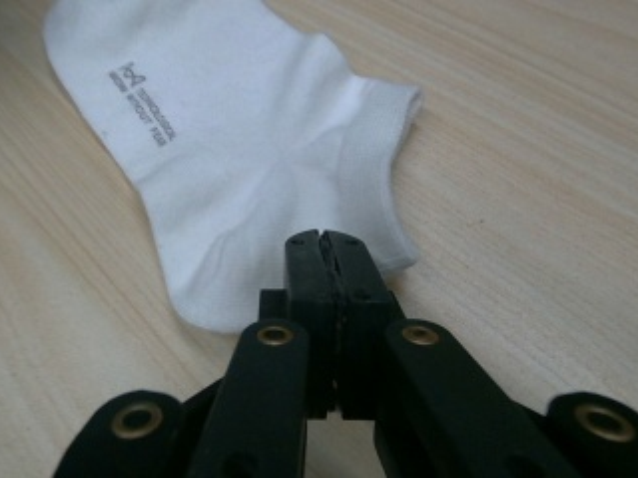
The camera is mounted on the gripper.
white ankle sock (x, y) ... <230, 128>
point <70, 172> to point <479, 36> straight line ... 148 millimeters
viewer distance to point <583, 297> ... 114 millimeters
